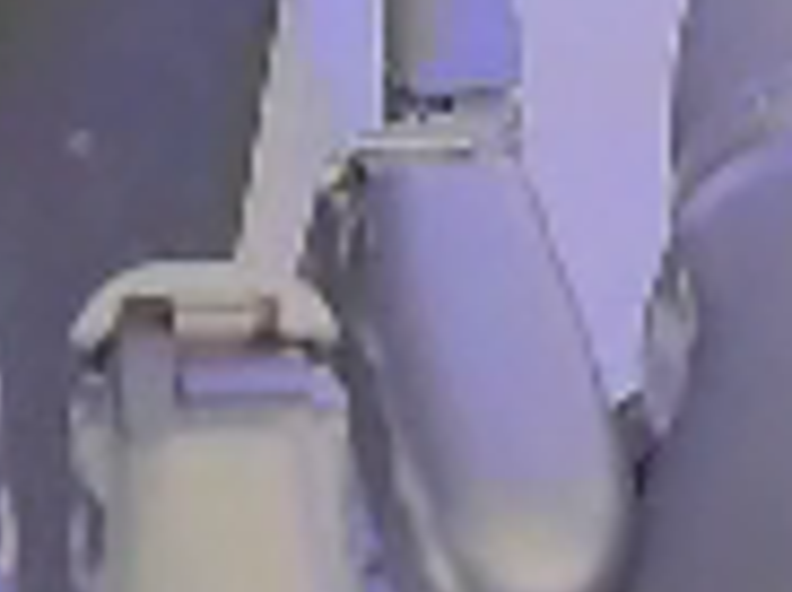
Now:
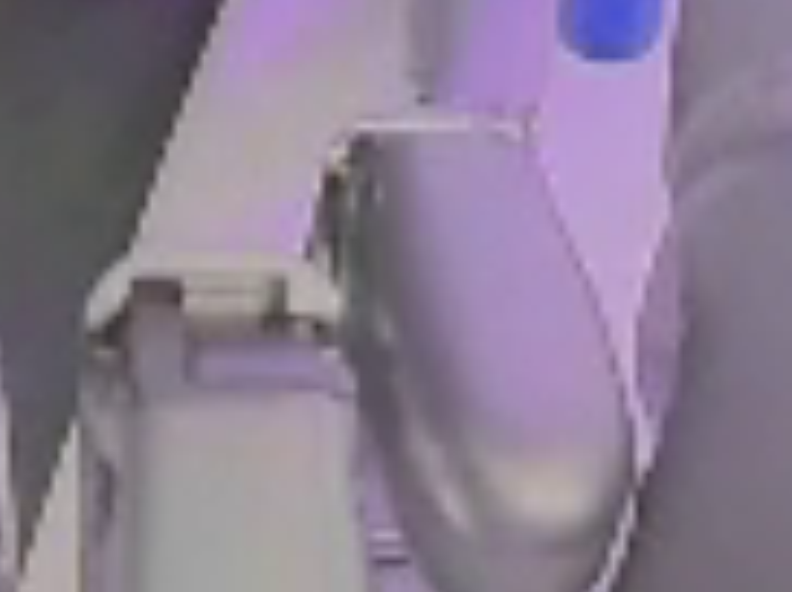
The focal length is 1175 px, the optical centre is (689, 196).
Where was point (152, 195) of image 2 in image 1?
out of view
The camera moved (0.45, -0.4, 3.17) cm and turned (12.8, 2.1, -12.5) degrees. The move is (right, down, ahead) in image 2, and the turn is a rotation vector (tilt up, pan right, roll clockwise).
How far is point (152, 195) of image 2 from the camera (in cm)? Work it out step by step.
Match in image 1: out of view, so can't triangulate
Depth by eye ≈ 13.9 cm
